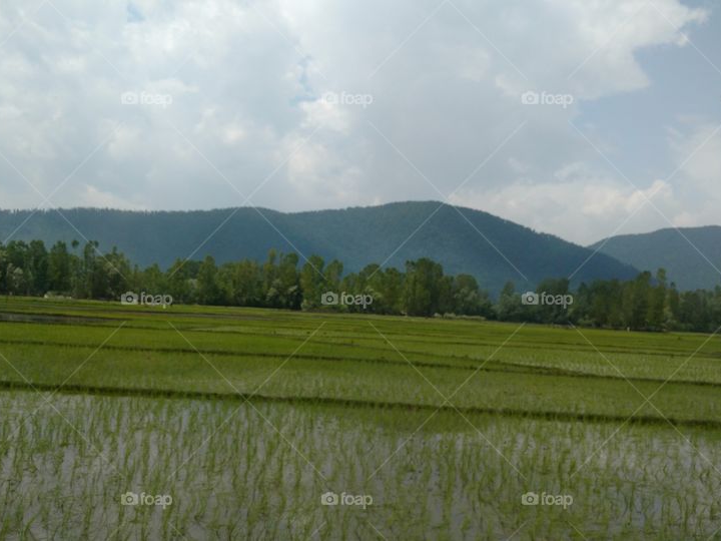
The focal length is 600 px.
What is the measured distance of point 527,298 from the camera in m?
64.9

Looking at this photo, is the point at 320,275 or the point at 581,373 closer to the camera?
the point at 581,373

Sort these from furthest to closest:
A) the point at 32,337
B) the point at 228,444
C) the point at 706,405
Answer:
the point at 32,337 → the point at 706,405 → the point at 228,444

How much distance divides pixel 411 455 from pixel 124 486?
4084mm

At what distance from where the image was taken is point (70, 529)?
5.69m

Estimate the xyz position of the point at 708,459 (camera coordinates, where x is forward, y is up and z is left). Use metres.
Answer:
(10.31, -3.12, -5.73)

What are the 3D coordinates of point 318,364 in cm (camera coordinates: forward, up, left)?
(1822, -283, 127)

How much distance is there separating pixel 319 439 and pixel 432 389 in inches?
227

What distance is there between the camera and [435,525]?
6471 mm

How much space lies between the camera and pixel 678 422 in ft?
43.0

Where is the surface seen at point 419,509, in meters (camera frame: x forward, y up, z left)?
(6.89, -2.71, -0.66)

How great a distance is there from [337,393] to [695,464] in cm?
683

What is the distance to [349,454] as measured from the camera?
8871 mm

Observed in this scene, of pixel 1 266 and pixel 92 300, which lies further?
pixel 92 300

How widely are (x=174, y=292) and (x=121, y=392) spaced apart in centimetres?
5378

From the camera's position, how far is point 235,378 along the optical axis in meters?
14.8

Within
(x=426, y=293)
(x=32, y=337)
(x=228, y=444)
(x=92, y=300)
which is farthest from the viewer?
(x=426, y=293)

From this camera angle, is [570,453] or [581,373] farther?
[581,373]

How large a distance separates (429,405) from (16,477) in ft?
26.7

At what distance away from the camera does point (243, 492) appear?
22.9 feet

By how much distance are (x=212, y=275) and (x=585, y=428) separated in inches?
2188

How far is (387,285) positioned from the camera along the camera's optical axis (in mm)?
68203

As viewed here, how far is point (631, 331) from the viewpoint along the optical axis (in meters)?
61.3
